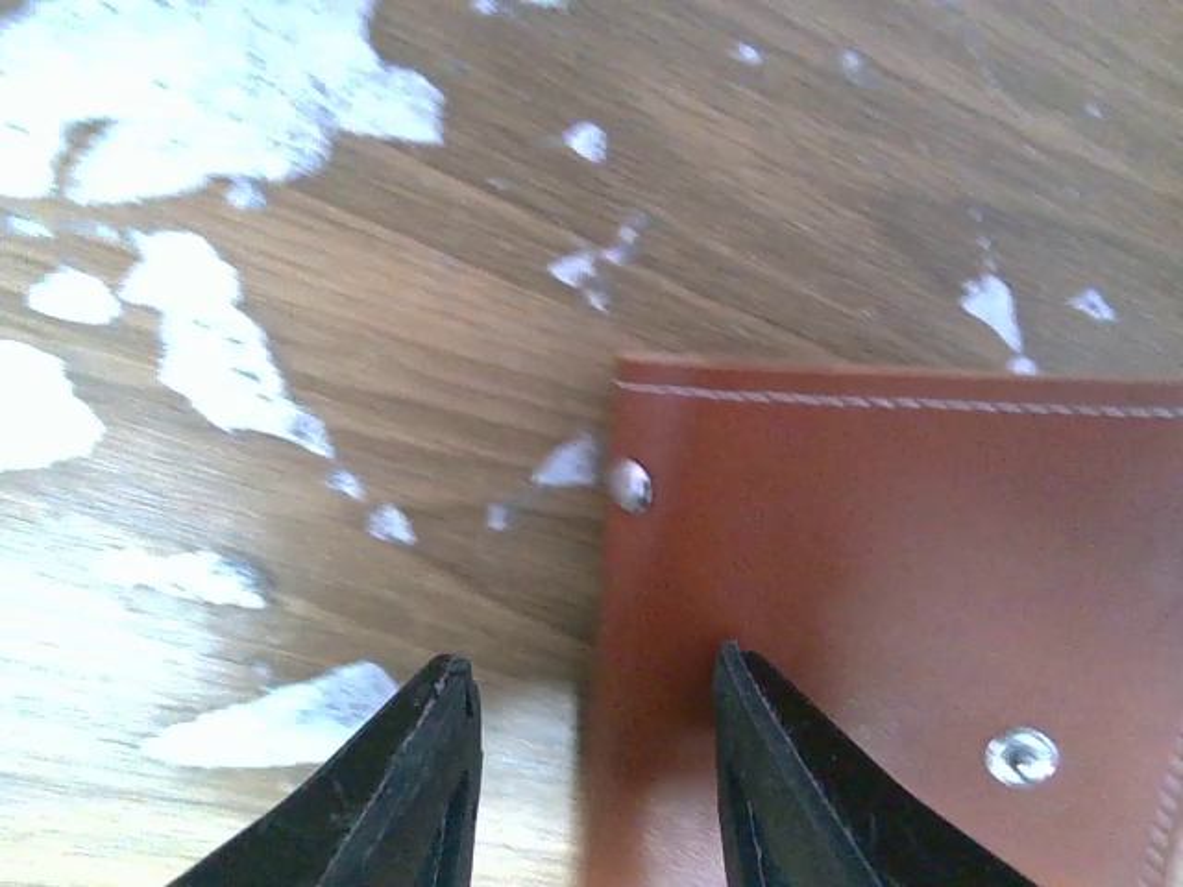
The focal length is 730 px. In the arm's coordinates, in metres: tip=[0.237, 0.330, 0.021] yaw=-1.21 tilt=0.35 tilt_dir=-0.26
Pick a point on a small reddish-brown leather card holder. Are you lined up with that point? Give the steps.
Small reddish-brown leather card holder: pixel (947, 549)
Spot straight below the gripper: (583, 661)
Offset right in the image ≈ 0.053 m
Offset up in the image ≈ 0.015 m
Image right, in the arm's axes = (cos(yaw), sin(yaw)) = (cos(-1.21), sin(-1.21)) = (0.353, -0.936)
Image up, in the arm's axes = (-sin(yaw), cos(yaw)) = (0.936, 0.353)
Move = offset right × image right + offset up × image up = 0.053 × (0.353, -0.936) + 0.015 × (0.936, 0.353) = (0.033, -0.044) m
Target = tip + move = (0.237, 0.330) + (0.033, -0.044) = (0.270, 0.286) m
Length of the move = √(0.033² + (-0.044)²) = 0.055 m
Lined up (within 0.02 m)? 0.055 ≥ 0.02, so no
